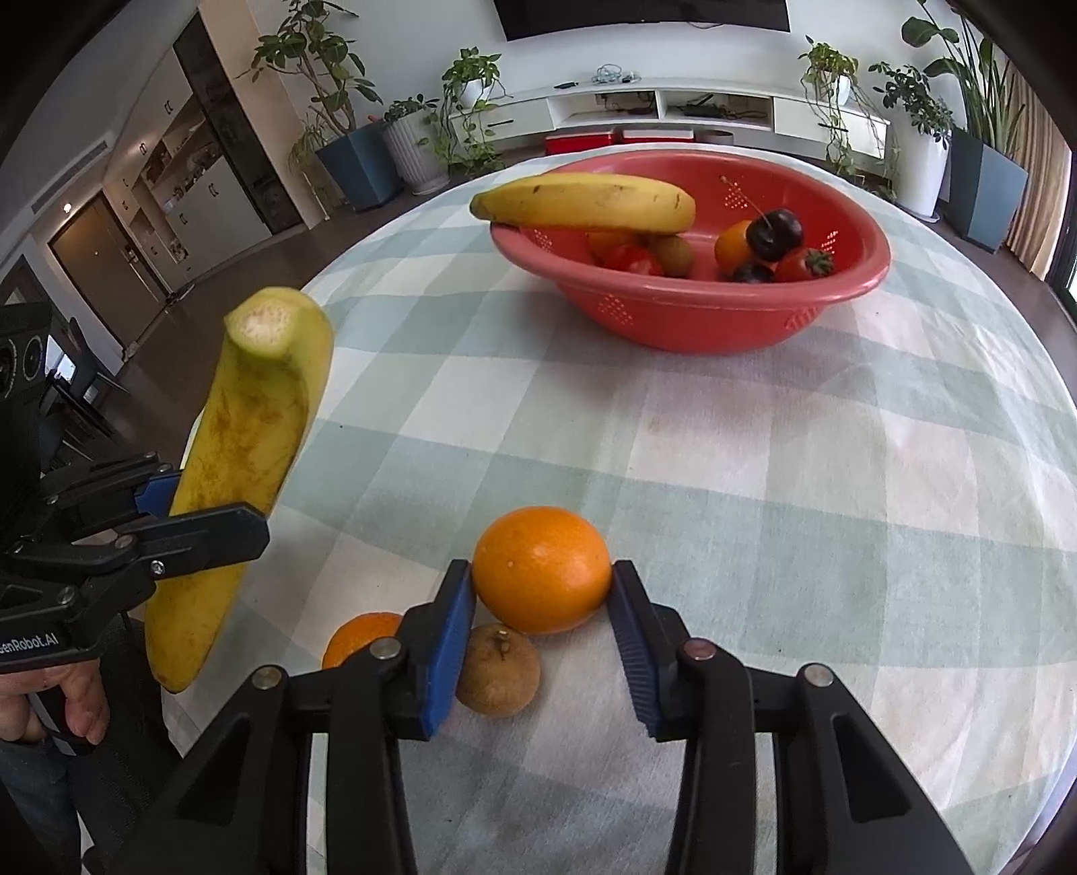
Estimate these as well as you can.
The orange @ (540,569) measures 37mm across.
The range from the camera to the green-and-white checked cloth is 117mm.
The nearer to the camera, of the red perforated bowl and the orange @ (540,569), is the orange.
